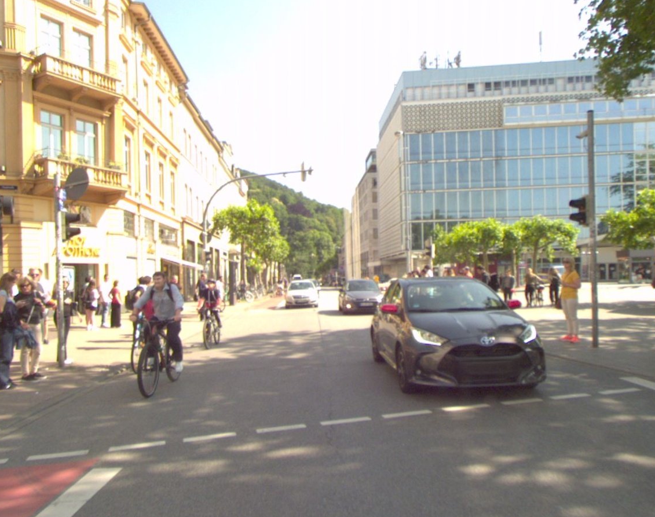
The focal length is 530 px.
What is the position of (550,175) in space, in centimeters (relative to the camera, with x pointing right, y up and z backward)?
(3042, 1127, -7386)

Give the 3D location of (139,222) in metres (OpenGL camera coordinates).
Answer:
(-10.11, 1.86, -28.05)

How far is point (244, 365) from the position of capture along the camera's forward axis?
1013 cm

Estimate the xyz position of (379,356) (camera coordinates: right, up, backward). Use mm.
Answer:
(857, -1661, -8827)

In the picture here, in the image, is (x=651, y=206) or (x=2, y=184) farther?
(x=651, y=206)

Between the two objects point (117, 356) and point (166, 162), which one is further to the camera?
point (166, 162)

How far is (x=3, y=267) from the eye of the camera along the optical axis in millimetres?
20588

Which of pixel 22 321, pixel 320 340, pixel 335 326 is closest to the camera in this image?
pixel 22 321

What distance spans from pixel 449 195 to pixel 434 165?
4704 mm

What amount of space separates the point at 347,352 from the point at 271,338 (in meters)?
4.00

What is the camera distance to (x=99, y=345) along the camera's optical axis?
1334cm

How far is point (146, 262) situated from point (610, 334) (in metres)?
22.8

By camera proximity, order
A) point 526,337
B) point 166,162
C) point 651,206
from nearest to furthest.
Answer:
1. point 526,337
2. point 651,206
3. point 166,162

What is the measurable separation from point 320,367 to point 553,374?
3.81 m

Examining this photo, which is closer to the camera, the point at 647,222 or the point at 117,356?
the point at 117,356

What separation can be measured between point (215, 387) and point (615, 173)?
7765 cm

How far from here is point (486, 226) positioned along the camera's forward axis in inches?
1604

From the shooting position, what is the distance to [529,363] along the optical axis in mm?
9246

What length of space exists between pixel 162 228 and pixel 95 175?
48.0 ft

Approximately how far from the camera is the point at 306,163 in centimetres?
2363

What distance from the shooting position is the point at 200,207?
1746 inches

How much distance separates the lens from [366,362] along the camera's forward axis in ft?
32.3

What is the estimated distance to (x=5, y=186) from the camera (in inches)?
819
